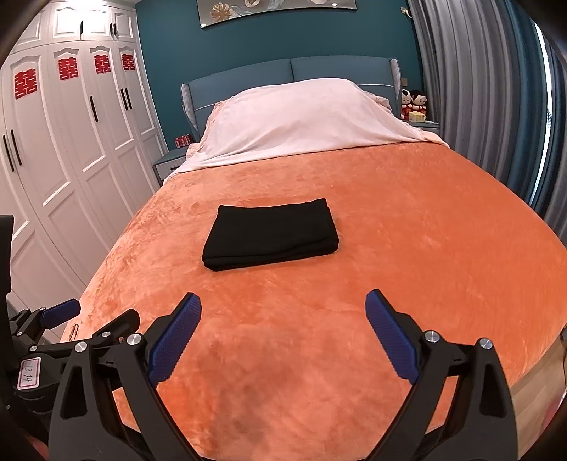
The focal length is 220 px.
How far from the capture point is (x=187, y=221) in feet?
2.19

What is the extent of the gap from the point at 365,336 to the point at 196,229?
53.1 cm

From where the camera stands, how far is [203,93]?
4.825 feet

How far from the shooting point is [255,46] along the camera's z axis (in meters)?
1.35

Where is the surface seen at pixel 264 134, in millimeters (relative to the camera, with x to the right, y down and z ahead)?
(-87, -491, 1025)

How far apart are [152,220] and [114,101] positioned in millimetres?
1416

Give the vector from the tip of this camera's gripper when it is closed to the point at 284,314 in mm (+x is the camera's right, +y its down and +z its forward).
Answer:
(4, 103, 224)

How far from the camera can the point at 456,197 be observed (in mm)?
538

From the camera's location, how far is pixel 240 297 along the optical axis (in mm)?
400

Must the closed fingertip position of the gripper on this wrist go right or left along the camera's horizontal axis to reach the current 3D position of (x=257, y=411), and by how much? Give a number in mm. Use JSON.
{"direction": "left", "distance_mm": 34}

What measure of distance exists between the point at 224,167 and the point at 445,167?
3.473 feet

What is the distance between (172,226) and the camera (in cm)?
65.8

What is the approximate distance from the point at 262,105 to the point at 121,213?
1.25 meters

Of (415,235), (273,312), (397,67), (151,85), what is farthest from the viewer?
(151,85)

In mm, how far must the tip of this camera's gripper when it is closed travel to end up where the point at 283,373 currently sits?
216

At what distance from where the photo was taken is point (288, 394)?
0.24 m

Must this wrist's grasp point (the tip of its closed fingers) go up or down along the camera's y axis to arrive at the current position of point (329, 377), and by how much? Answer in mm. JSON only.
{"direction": "down", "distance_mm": 166}

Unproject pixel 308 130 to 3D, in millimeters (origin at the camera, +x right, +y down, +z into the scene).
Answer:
(133, -498, 985)

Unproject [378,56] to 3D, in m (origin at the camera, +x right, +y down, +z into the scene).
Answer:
(0.850, -1.539, 1.299)

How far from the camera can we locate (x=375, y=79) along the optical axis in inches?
52.78

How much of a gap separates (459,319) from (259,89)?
4.647 feet

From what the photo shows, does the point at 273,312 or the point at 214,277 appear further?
the point at 214,277

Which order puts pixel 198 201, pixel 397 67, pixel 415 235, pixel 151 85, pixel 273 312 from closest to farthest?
1. pixel 273 312
2. pixel 415 235
3. pixel 198 201
4. pixel 397 67
5. pixel 151 85

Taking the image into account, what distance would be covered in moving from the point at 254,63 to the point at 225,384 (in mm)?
2045

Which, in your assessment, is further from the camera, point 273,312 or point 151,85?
point 151,85

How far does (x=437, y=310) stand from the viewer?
29.2 cm

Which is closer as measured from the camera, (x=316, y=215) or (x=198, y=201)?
(x=316, y=215)
